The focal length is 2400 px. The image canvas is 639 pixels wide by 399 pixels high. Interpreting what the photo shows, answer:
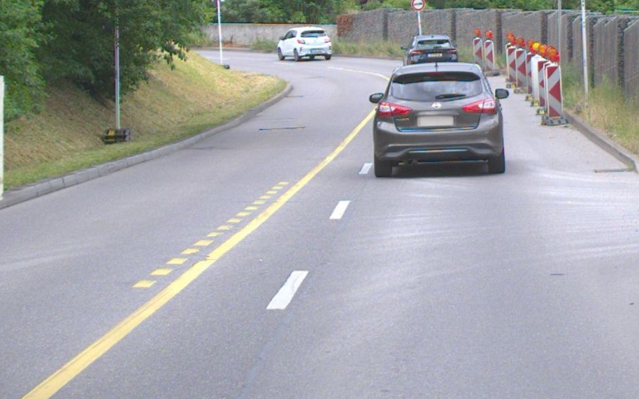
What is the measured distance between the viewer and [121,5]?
42378mm

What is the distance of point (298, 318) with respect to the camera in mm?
15226

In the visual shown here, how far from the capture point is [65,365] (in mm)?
12805

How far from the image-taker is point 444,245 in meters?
21.0

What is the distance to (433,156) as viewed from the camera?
1241 inches

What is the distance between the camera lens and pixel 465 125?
31300 millimetres

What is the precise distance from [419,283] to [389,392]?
5.93m

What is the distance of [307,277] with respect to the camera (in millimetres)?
18180

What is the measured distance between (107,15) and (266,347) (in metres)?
37.4

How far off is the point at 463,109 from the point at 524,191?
117 inches

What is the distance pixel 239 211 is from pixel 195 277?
7.89 meters

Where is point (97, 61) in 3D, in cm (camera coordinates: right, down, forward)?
(-436, -269, 4721)

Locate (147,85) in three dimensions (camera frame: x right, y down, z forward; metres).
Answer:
(-3.59, -2.37, 50.27)

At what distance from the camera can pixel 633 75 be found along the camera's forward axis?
167 ft

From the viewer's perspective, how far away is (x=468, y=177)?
31.8 meters

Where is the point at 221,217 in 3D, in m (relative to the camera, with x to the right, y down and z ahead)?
(-1.00, 0.19, 24.76)
